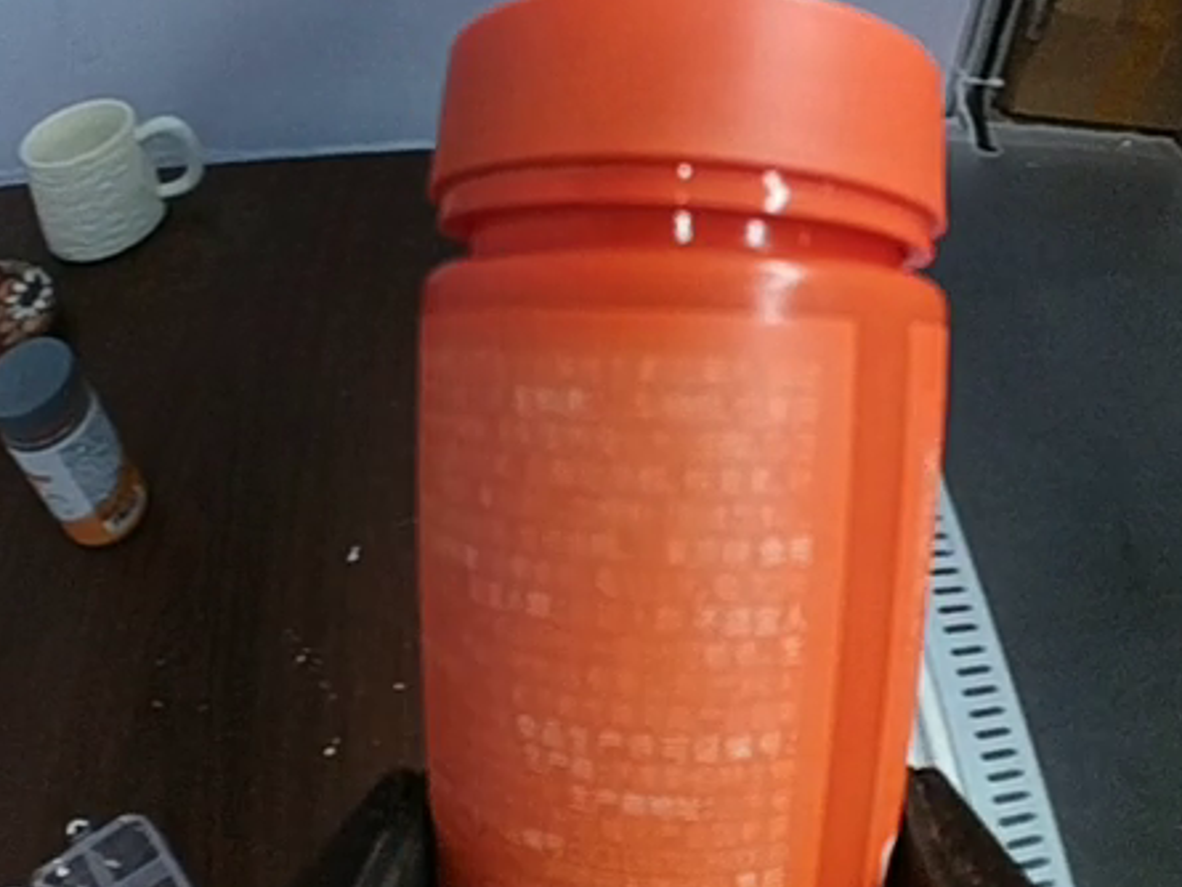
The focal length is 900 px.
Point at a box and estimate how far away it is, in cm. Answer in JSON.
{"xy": [1114, 51], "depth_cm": 71.5}
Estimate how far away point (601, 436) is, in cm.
6.5
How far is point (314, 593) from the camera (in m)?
0.405
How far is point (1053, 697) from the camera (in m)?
0.382
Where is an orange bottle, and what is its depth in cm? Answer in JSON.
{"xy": [683, 357], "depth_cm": 6.4}
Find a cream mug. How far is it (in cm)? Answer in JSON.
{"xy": [99, 192], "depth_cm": 53.4}
